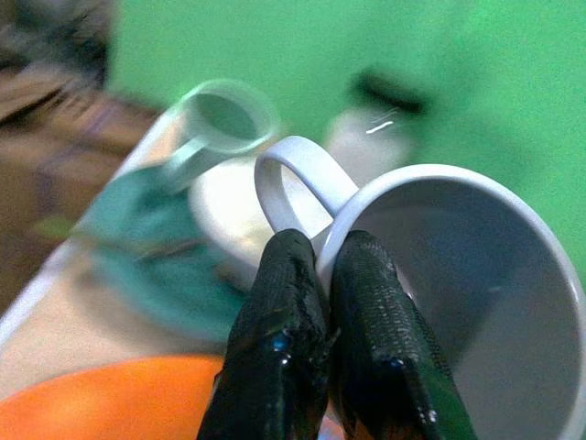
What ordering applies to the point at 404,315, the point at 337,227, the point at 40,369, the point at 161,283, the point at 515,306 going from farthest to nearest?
1. the point at 161,283
2. the point at 40,369
3. the point at 515,306
4. the point at 337,227
5. the point at 404,315

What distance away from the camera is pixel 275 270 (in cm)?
7.0

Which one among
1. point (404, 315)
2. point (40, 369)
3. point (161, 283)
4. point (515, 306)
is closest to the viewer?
point (404, 315)

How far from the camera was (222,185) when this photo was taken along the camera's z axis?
30.5 centimetres

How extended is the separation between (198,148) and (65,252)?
0.426ft

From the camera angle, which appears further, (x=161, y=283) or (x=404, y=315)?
(x=161, y=283)

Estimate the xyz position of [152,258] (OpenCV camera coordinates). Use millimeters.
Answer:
(-112, 33, 293)

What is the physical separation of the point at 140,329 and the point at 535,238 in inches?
9.59

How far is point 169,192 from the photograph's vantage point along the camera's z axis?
0.33 m

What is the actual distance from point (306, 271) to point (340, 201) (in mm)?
29

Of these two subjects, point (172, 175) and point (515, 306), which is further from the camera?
point (172, 175)

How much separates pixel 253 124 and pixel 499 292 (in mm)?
271

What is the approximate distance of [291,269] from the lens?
70 mm

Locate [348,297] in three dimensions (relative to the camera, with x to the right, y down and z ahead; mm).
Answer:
(10, 15, 69)

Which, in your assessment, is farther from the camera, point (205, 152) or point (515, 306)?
point (205, 152)

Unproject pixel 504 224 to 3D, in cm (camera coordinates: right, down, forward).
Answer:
(5.8, 0.2, 10.2)

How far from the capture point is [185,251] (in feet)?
1.01

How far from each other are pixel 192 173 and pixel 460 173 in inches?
9.46

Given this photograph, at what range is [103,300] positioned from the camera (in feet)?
0.87

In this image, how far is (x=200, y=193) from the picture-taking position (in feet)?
0.94

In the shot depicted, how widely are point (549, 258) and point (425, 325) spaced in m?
0.06

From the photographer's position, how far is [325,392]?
6.1 cm

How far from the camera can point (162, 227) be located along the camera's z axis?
32.0cm
